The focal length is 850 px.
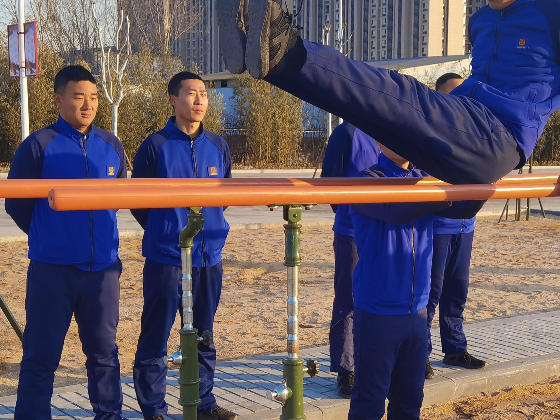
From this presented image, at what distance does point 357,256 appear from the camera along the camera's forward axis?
457cm

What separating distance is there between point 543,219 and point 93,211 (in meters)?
15.0

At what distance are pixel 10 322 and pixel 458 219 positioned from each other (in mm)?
3332

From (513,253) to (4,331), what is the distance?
8024mm

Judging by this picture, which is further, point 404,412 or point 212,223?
point 212,223

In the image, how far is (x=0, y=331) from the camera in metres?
7.66

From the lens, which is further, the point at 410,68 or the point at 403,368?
the point at 410,68

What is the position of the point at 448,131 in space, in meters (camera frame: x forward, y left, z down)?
(3.05, -0.61, -0.29)

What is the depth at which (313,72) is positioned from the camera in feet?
9.18

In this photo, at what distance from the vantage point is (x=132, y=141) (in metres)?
32.2

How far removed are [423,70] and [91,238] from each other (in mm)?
33919

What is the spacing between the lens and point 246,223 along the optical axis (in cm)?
1604

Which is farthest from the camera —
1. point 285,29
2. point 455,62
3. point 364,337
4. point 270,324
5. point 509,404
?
point 455,62

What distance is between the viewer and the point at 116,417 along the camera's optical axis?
4587mm

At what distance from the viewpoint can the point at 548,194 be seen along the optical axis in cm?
329

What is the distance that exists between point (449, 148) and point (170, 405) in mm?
2989

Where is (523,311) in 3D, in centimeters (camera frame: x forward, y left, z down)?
(840, -249, 104)

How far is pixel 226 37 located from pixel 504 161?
1186mm

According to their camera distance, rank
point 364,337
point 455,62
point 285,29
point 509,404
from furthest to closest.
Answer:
point 455,62 > point 509,404 > point 364,337 > point 285,29

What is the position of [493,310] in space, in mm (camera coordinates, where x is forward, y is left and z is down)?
(8500, -2200, 1034)

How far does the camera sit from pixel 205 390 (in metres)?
4.94

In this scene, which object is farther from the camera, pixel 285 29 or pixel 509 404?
pixel 509 404

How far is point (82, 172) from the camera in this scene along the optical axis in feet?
14.9
